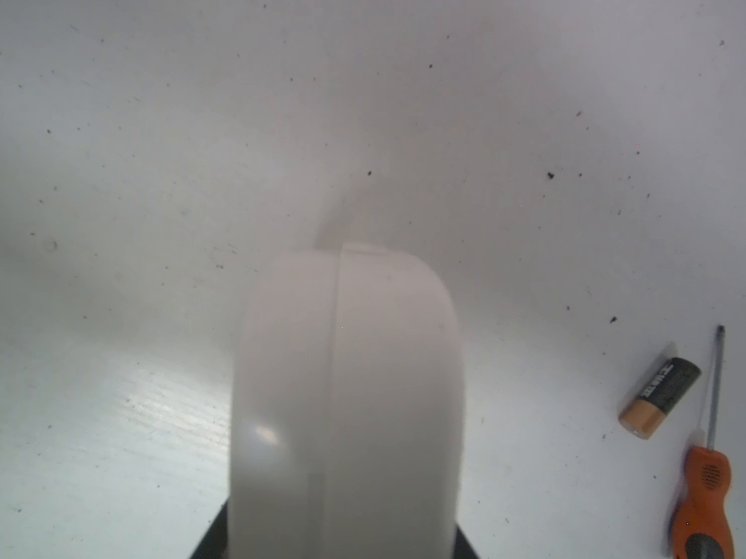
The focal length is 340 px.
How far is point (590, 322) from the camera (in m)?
0.18
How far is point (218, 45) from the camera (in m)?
0.12
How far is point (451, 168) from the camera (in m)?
0.15
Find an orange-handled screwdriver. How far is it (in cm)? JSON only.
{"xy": [703, 546], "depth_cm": 20.3}
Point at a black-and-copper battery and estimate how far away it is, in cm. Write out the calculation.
Pixel: (643, 415)
Opposite edges: (631, 431), (687, 361)
Size in pixels = √((687 - 631)² + (431 - 361)²) = 90 px
Physical size ≈ 4.9 cm
Depth = focal length · physical size / size in pixels = 340 · 4.9 / 90 = 18.5 cm
